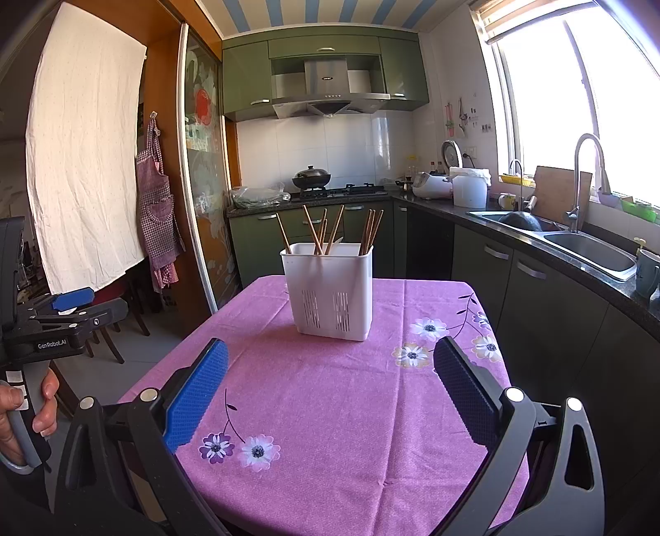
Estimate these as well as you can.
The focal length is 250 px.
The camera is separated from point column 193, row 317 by 151.0 cm.
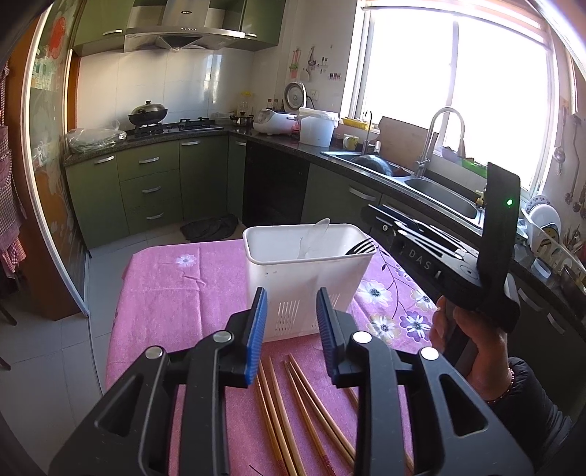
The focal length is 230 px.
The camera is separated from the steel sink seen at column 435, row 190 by 98.4 cm.
